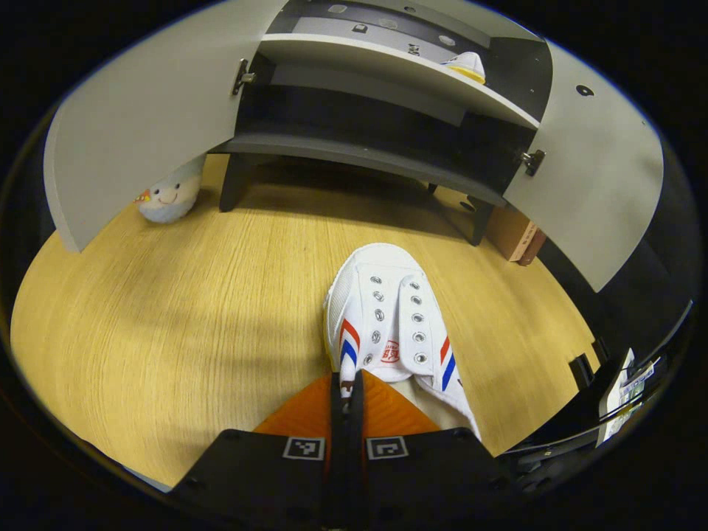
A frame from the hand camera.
Q1. What distance separates the brown box @ 516,236 from the camera in metres? Just the number.
A1. 0.406

Q2. What margin of depth does pixel 526,146 have over the white shoe @ 392,325 in metres? Just the number.
A2. 0.131

Q3. How much distance lies between the wooden floor @ 183,325 and the white shoe @ 392,325, point to point in metres? Just the number.
A3. 0.178

